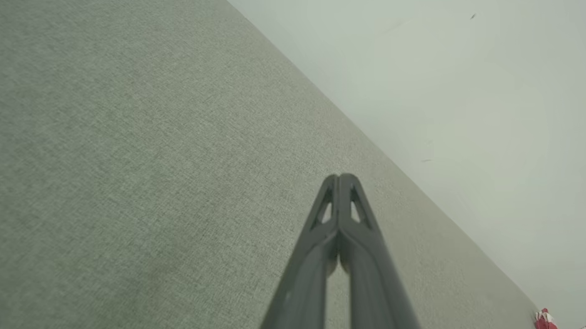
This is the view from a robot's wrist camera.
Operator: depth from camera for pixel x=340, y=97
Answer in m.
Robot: It's 0.628 m away.
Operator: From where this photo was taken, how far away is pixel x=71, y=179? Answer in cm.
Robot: It's roughly 18.2 cm from the lens.
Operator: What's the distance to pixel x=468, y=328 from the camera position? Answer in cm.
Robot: Maybe 34.6 cm.
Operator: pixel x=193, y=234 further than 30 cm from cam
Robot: no
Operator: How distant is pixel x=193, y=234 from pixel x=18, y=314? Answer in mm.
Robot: I'd say 90 mm.
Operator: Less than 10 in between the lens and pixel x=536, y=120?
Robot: no
